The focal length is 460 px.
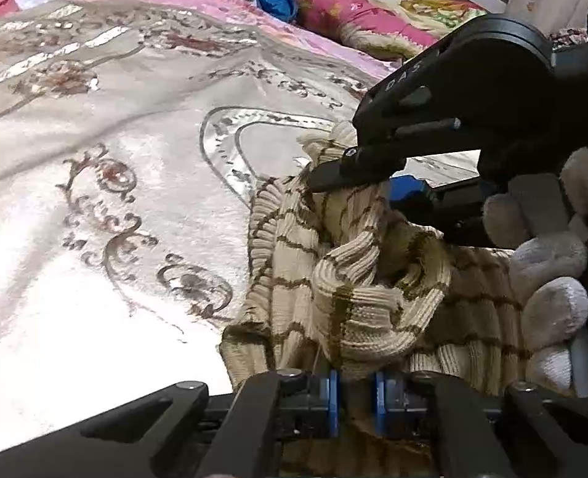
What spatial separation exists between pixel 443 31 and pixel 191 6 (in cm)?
115.3

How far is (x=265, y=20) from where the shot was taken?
1.050 meters

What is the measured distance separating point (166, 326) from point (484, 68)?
0.165 m

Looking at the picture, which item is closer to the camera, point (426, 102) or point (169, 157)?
point (426, 102)

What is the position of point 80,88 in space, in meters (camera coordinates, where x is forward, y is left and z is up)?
(0.375, 0.199, 0.136)

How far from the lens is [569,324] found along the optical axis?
0.119m

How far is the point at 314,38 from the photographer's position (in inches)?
41.64

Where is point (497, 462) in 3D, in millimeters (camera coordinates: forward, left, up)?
(61, -31, -36)

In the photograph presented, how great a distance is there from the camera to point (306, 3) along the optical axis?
63.99 inches

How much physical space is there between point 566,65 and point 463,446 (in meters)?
0.134

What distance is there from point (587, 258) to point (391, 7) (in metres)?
1.829

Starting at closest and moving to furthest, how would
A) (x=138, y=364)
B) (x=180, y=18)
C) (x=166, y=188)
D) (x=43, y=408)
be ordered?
(x=43, y=408)
(x=138, y=364)
(x=166, y=188)
(x=180, y=18)

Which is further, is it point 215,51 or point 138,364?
point 215,51

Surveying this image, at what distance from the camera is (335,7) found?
157.1cm

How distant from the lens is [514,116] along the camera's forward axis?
0.151m

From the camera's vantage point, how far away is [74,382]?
162 millimetres

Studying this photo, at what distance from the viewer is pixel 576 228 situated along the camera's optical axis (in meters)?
0.137

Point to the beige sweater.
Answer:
(351, 303)
